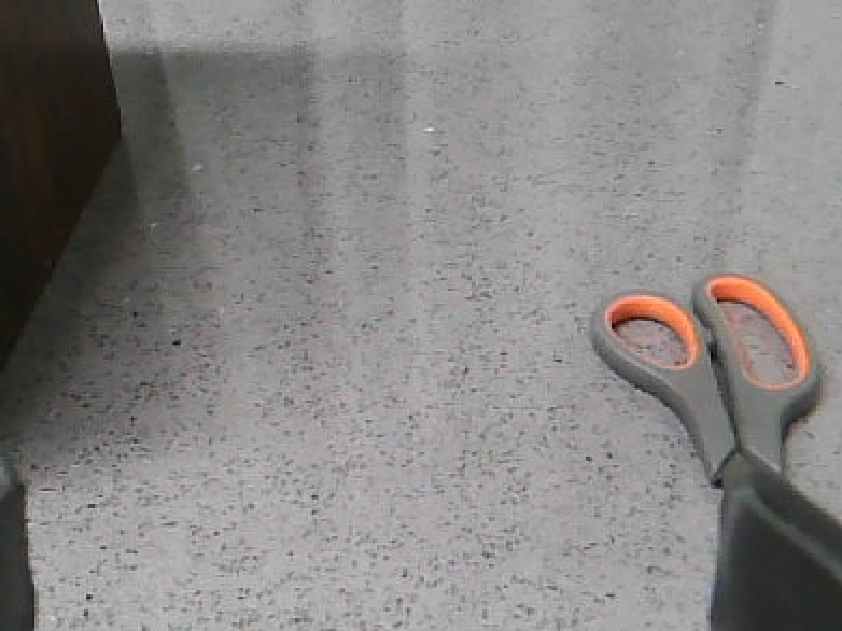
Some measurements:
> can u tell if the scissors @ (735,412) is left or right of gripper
right
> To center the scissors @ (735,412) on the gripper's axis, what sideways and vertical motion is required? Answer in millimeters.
120 right, 105 down
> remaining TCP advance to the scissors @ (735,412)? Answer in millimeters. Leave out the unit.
216
